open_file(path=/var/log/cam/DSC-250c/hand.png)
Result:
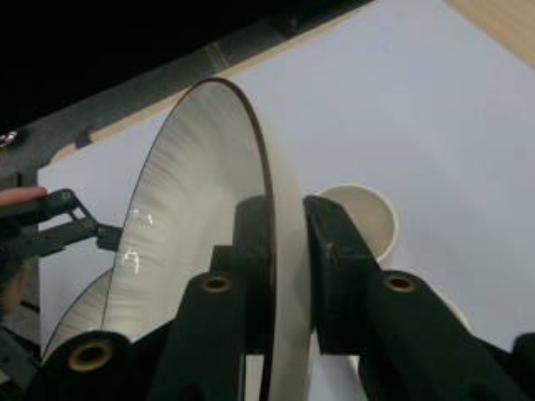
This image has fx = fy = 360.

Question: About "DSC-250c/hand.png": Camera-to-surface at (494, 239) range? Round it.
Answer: 27 cm.

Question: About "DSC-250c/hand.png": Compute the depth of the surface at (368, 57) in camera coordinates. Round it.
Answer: 39 cm.

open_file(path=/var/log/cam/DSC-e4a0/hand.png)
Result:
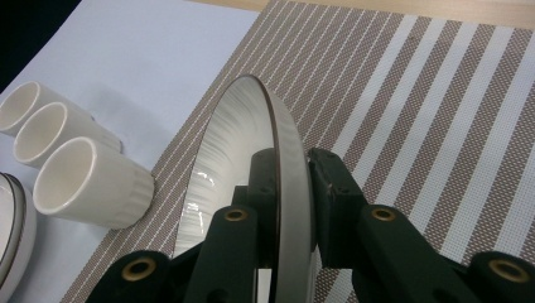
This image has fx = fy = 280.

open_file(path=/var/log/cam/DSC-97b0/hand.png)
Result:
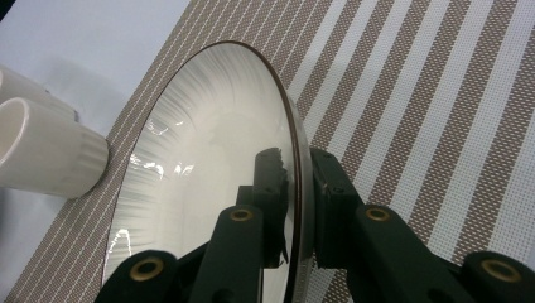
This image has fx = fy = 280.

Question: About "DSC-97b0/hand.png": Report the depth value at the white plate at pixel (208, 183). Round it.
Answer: 18 cm.

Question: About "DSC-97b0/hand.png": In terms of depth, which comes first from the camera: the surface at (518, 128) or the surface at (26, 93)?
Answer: The surface at (518, 128).

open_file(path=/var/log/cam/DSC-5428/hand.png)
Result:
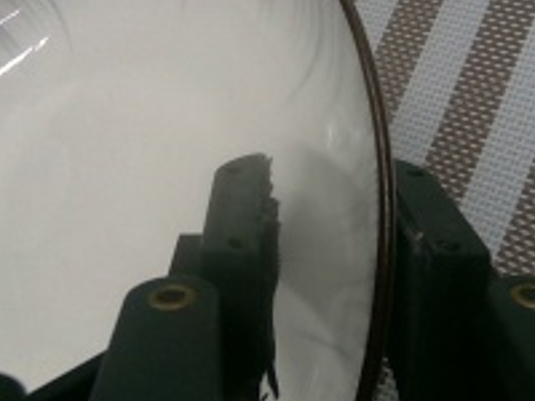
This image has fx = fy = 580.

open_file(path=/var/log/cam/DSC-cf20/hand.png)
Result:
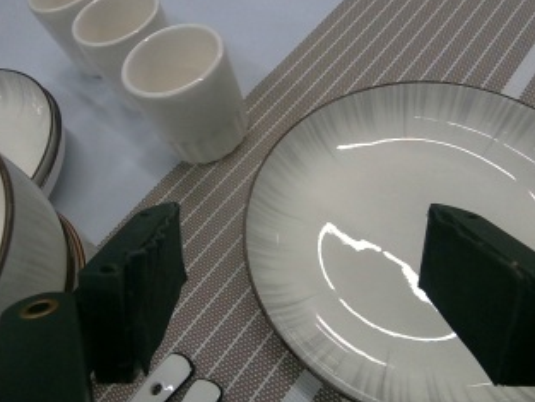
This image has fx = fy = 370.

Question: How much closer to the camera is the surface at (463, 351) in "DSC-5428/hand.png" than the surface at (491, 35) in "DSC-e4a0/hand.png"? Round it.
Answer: 14 cm.

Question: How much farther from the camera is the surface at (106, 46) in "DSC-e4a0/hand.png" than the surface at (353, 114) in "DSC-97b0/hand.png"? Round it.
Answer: 23 cm.

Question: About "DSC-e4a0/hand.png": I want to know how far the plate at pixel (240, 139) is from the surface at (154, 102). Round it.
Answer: 19 cm.

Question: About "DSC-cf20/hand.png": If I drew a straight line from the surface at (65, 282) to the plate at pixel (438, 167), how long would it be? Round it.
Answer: 20 cm.

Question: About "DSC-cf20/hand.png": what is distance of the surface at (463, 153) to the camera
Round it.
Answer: 22 cm.

